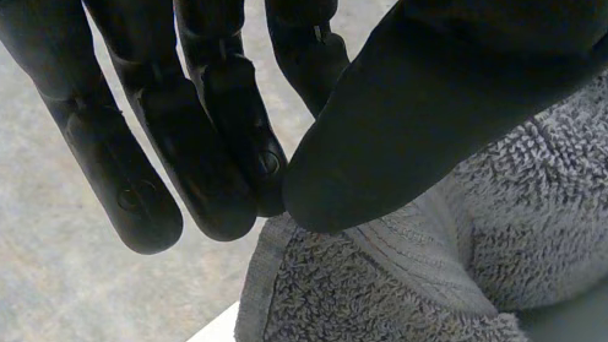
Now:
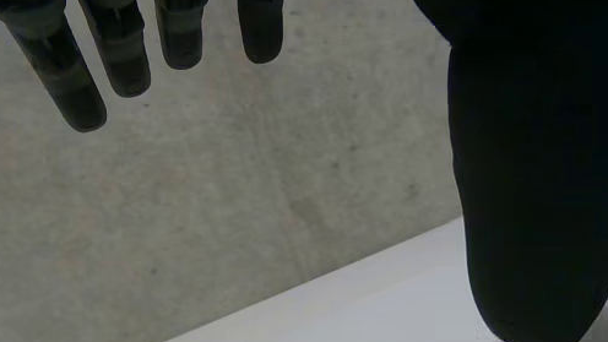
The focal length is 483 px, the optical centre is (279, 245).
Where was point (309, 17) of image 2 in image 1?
out of view
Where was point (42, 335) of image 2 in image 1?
[151, 298]
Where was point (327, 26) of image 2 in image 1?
out of view
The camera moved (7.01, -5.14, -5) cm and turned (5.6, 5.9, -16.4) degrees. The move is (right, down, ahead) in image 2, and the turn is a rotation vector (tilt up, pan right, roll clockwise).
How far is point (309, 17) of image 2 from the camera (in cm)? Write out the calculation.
Match in image 1: out of view, so can't triangulate
Estimated depth ≈ 70.1 cm
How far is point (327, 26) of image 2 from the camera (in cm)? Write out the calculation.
Match in image 1: out of view, so can't triangulate
Estimated depth ≈ 70.9 cm
